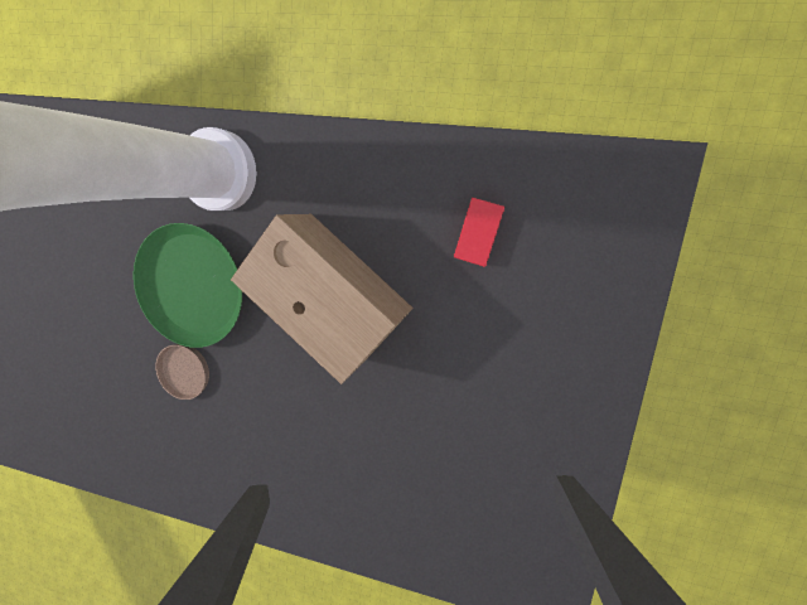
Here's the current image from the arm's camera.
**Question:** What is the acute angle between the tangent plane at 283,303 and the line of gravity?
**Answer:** ~90°

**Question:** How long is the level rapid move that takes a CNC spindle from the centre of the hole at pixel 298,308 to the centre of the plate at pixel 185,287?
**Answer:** ~17.8 centimeters

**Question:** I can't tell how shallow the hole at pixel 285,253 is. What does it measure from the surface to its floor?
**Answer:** ~0.5 centimeters

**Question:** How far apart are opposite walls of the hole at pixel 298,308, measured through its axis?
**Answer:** ~1.3 centimeters

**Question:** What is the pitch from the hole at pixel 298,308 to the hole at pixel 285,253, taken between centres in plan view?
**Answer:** ~5.5 centimeters

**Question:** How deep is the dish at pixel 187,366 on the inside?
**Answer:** ~0.9 centimeters

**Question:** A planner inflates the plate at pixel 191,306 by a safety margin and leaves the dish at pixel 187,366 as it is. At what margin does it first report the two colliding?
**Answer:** ~0.9 centimeters

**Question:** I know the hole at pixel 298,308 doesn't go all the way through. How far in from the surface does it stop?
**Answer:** ~1.6 centimeters

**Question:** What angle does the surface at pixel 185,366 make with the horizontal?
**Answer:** ~0°

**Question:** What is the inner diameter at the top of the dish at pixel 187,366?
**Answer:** ~7.2 centimeters

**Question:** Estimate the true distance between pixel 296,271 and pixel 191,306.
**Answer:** ~20.8 centimeters

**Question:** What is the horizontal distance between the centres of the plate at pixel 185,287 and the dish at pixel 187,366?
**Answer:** ~11.9 centimeters

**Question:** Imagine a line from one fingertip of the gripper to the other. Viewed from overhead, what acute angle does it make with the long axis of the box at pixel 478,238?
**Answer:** ~73°

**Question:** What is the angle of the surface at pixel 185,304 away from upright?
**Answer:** ~90°

